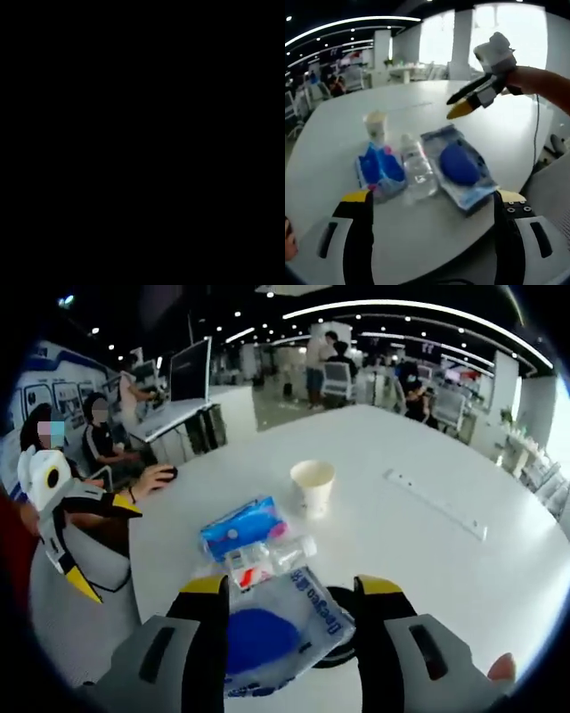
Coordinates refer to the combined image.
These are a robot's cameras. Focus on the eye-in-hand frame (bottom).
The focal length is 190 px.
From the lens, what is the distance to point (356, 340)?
2.378 meters

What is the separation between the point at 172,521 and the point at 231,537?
169mm

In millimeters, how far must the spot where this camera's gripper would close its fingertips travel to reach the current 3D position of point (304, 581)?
81

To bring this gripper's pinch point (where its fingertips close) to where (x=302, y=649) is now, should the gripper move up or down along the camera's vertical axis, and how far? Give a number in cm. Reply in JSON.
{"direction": "down", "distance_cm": 10.0}

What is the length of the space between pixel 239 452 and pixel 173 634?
0.548 meters

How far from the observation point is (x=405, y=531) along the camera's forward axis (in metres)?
0.285

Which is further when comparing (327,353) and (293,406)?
(293,406)

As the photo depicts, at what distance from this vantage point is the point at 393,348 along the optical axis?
6.576 feet

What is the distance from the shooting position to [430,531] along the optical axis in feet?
0.906

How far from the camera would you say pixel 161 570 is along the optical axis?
25.3 centimetres

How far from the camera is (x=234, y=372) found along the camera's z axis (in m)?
3.848

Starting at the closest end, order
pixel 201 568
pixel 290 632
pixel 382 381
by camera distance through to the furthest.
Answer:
1. pixel 290 632
2. pixel 201 568
3. pixel 382 381

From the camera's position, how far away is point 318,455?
1.641 feet

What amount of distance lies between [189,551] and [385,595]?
310 mm

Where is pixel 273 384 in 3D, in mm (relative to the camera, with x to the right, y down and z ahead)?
(-365, -2725, 4067)

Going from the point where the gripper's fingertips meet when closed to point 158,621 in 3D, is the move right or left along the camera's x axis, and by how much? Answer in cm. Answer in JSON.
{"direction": "left", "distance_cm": 6.3}

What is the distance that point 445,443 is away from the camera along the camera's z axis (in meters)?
0.565

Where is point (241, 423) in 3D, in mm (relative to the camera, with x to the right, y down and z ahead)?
(-514, -788, 1926)

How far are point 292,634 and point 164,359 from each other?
504.4cm

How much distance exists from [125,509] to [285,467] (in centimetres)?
36.1

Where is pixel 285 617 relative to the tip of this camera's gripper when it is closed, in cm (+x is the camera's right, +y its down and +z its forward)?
(-1.5, 7.8, 4.9)

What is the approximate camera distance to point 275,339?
3401mm

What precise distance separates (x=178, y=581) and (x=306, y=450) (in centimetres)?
44.8

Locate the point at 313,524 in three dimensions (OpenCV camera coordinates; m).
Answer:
(0.043, 0.049, 0.319)

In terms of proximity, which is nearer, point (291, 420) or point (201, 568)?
point (201, 568)

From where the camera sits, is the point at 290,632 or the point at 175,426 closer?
the point at 290,632

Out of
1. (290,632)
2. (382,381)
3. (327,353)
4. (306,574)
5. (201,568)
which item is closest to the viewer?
(290,632)
